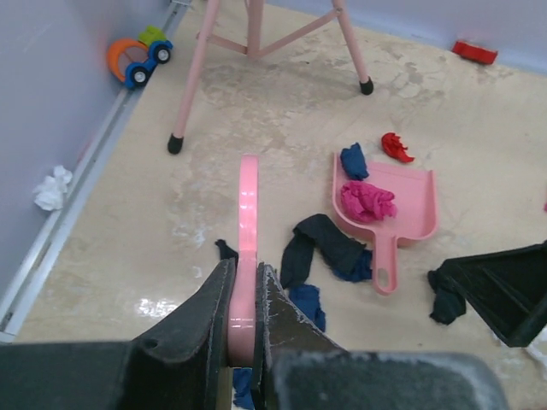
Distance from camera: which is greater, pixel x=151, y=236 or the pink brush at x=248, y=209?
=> pixel x=151, y=236
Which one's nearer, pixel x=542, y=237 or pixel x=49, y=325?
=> pixel x=49, y=325
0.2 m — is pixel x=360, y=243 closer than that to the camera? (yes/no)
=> no
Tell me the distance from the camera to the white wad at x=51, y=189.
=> approximately 0.464 m
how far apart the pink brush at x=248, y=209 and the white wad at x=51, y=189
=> approximately 0.395 m
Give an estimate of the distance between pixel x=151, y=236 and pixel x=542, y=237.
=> approximately 0.523 m
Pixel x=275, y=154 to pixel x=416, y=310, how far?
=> approximately 0.272 m
